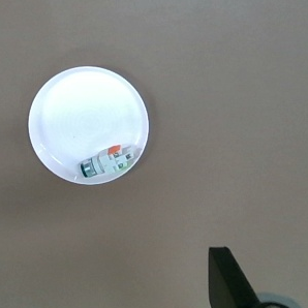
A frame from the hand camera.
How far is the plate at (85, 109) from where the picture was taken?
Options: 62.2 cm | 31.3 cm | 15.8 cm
62.2 cm

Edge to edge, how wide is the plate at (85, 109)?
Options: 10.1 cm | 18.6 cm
18.6 cm

